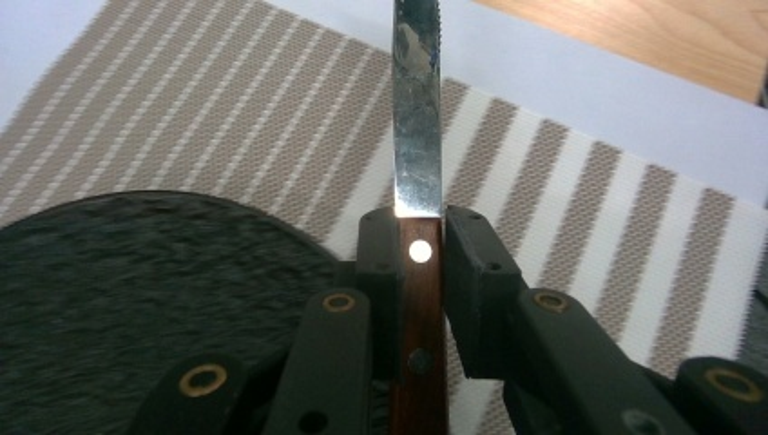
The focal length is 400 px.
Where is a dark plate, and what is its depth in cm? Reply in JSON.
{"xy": [136, 290], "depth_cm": 13.6}
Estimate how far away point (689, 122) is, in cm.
16.3
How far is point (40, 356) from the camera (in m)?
0.133
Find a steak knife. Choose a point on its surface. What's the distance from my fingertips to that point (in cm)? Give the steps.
Where the fingertips would meet: pixel (414, 240), depth ≈ 11.2 cm
Steak knife: pixel (417, 118), depth ≈ 9.7 cm
Ahead = object depth − fingertip depth = 9.7 − 11.2 = -1.5 cm
Right of the fingertips ≈ 0.0 cm
Down from the fingertips ≈ -3.1 cm
Straight-line distance = √(ahead² + right² + down²) = √((-1.5)² + 0.0² + (-3.1)²) = 3.4 cm
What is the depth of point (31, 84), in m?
0.177
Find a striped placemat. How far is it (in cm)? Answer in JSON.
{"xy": [580, 218], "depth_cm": 15.3}
